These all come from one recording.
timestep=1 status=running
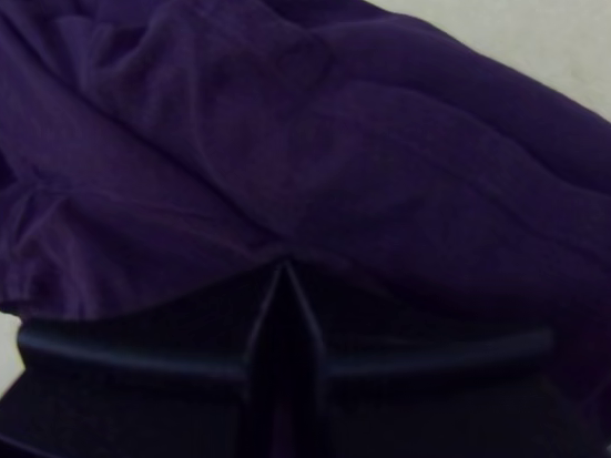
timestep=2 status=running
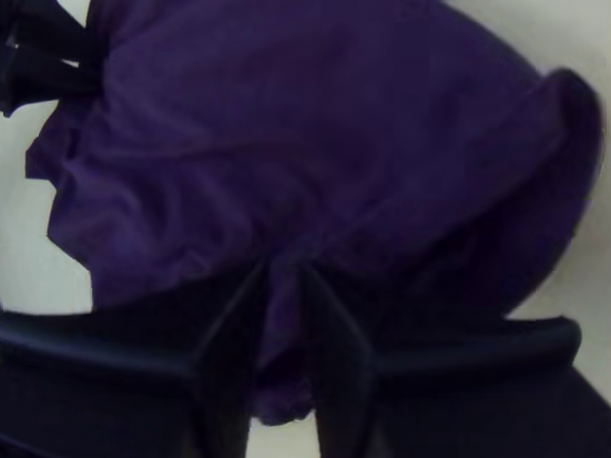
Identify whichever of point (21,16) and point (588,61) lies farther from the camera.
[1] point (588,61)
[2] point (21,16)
2

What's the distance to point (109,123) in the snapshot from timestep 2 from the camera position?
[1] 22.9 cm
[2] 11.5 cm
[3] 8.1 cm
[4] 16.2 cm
1

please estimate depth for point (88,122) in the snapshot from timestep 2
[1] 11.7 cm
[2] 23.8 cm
2

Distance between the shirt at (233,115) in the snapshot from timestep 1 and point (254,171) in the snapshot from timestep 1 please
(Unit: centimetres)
1.6 cm

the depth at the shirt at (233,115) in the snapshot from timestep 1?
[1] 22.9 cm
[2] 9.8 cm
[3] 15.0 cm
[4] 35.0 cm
2

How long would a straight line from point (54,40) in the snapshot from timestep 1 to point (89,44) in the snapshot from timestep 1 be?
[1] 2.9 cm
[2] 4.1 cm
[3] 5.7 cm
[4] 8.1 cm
1

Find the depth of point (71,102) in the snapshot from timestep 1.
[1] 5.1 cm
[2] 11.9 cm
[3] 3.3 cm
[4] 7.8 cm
2

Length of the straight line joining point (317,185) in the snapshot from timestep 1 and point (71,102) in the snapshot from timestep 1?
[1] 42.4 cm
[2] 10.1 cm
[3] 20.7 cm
2

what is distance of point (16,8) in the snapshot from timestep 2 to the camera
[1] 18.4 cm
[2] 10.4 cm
1

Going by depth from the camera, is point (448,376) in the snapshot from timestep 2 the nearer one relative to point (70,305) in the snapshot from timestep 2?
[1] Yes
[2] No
1

